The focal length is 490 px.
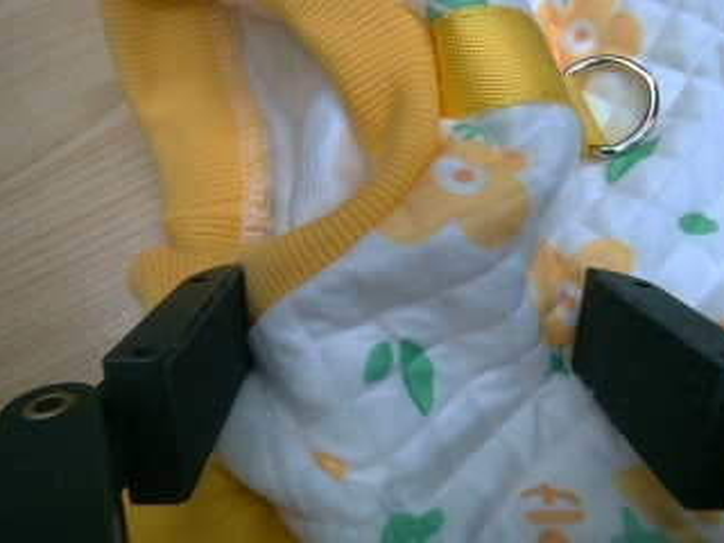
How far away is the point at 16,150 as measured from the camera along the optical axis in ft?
0.447

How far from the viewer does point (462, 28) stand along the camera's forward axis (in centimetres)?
9.3

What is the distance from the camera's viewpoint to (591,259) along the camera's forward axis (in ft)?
0.312

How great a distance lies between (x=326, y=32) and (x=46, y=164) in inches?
3.73

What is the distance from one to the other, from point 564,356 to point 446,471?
0.031 meters

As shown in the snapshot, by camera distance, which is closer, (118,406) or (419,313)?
(118,406)

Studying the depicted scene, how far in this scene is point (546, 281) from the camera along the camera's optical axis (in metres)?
0.093

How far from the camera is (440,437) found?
8.9 cm

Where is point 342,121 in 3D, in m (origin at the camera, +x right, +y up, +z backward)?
(-0.004, 0.029, -0.094)

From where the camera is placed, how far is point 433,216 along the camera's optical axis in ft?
0.272

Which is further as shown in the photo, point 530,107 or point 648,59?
point 648,59

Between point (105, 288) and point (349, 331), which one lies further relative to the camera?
point (105, 288)

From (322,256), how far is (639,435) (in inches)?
2.23

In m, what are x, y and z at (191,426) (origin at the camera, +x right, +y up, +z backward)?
(-0.023, -0.021, -0.067)

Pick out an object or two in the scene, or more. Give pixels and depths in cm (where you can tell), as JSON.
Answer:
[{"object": "garment", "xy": [453, 340], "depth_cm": 9.2}, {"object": "metal D-ring", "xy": [616, 107]}]

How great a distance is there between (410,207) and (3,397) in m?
0.103

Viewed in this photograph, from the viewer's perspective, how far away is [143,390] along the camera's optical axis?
2.42 inches

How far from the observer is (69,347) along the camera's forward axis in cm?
11.6
